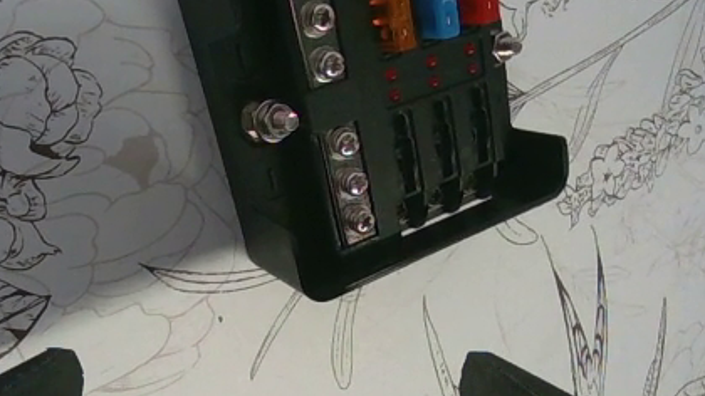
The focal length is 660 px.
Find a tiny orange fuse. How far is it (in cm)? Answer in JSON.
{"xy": [393, 12], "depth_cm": 14.8}
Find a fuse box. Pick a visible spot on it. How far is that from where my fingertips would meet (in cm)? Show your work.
Where the fingertips would meet: pixel (248, 363), depth ~ 15.0 cm
Fuse box: pixel (351, 42), depth ~ 15.3 cm
Ahead = object depth - fingertip depth = 15.3 - 15.0 = 0.3 cm
Right of the fingertips ~ 2.4 cm
Down from the fingertips ~ -7.4 cm
Total distance = sqrt(ahead**2 + right**2 + down**2) = sqrt(0.3**2 + 2.4**2 + (-7.4)**2) = 7.8 cm
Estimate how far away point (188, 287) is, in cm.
17.8
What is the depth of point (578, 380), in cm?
26.4
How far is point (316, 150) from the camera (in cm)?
15.7
